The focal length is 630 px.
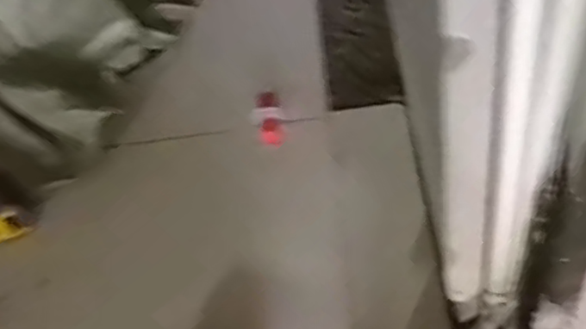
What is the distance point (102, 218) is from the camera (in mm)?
808

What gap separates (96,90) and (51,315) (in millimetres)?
276

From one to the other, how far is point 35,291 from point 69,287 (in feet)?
0.11

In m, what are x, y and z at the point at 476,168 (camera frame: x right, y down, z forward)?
(0.107, 0.001, 0.357)

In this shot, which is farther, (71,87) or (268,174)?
(71,87)

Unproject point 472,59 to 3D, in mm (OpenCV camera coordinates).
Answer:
(86, -50, 298)

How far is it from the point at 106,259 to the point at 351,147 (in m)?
0.31

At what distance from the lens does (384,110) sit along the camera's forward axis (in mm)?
754

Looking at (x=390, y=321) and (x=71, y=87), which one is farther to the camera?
(x=71, y=87)

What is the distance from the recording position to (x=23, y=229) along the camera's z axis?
76.0 cm

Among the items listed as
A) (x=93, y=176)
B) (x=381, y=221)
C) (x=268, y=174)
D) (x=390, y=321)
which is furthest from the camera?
(x=93, y=176)

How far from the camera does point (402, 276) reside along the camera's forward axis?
630mm

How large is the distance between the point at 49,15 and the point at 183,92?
177 millimetres

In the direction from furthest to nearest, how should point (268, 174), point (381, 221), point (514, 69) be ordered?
1. point (268, 174)
2. point (381, 221)
3. point (514, 69)

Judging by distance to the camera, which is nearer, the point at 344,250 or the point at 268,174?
the point at 344,250

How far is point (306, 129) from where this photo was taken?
0.77 meters

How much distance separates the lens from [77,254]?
30.36 inches

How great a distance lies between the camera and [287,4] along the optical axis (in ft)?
5.24

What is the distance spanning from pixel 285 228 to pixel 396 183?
0.425 feet

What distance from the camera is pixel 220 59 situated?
92.7 centimetres

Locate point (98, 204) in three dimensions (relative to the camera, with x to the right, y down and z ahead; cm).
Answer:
(-21.8, 5.3, 81.3)

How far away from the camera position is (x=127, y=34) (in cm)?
86.8

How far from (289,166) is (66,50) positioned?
0.981 feet
